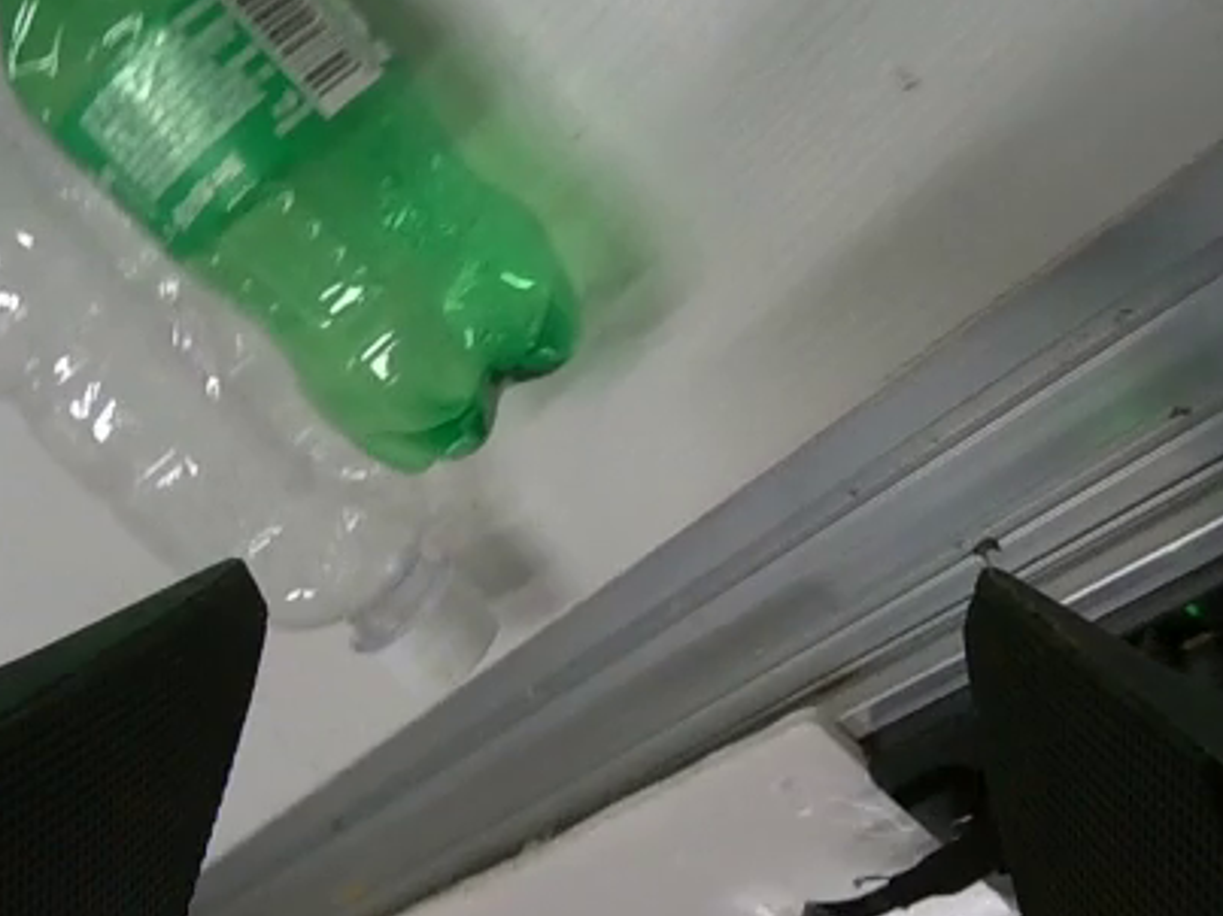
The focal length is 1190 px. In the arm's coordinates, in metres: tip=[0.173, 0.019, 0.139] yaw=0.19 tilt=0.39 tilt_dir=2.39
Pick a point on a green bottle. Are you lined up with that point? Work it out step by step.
Green bottle: at (183, 53)
Spot straight below the gripper: (774, 205)
Offset right in the image ≈ -0.099 m
Offset up in the image ≈ 0.039 m
Image right, in the arm's axes = (cos(yaw), sin(yaw)) = (cos(0.19), sin(0.19)) = (0.982, 0.189)
Image up, in the arm's axes = (-sin(yaw), cos(yaw)) = (-0.189, 0.982)
Move = offset right · image right + offset up · image up = -0.099 · (0.982, 0.189) + 0.039 · (-0.189, 0.982) = (-0.105, 0.020) m
Target = tip + move = (0.173, 0.019) + (-0.105, 0.020) = (0.068, 0.039) m
Distance to move = √((-0.105)² + 0.020²) = 0.107 m
Lined up (within 0.02 m)? 0.107 ≥ 0.02, so no
